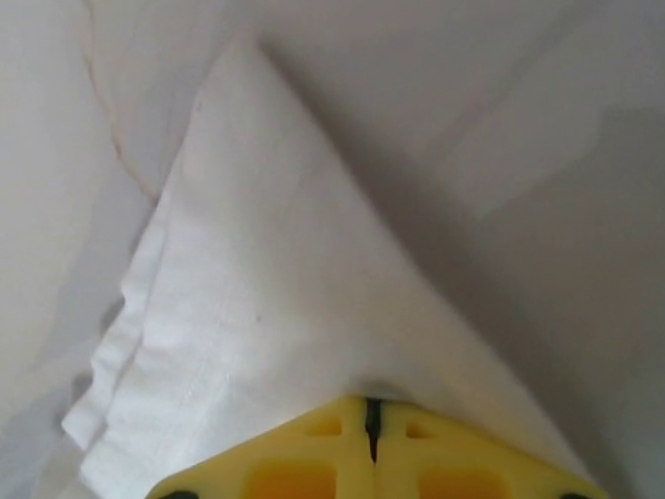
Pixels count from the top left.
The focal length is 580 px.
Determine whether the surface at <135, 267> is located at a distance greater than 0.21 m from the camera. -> No.
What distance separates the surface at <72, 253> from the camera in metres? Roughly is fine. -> It's 0.14 m away.
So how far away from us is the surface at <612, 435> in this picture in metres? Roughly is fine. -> Somewhere near 0.08 m.
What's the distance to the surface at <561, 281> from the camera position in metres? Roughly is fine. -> Roughly 0.07 m from the viewpoint.
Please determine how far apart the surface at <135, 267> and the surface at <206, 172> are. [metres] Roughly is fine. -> That's roughly 0.04 m.
